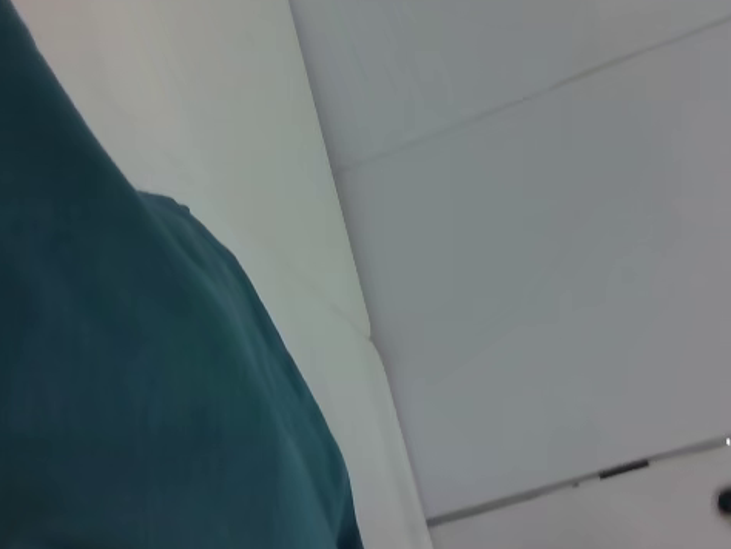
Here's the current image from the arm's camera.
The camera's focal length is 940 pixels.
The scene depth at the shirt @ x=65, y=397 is 25.0 centimetres.
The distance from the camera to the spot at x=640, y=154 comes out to 87.6 centimetres.
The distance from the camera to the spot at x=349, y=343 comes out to 81.2 centimetres.
